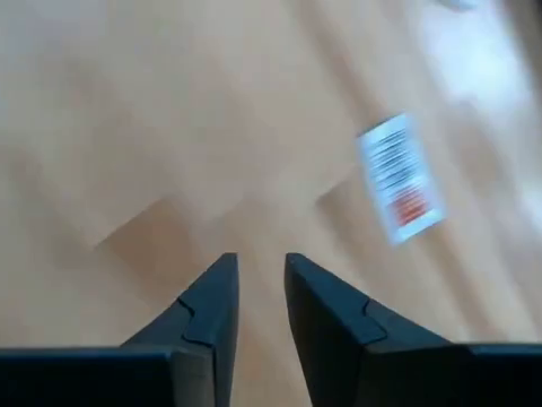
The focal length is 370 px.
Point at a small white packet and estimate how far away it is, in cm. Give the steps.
Location: (401, 184)
Opposite edges: (379, 126), (418, 232)
Apparent size = √((418 − 379)² + (232 − 126)²) = 113 px
True size ≈ 6.3 cm
Distance = focal length × true size ÷ apparent size = 370 × 6.3 ÷ 113 = 20.6 cm
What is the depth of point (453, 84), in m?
0.20
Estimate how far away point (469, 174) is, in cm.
21.1
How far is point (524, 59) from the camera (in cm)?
21.6
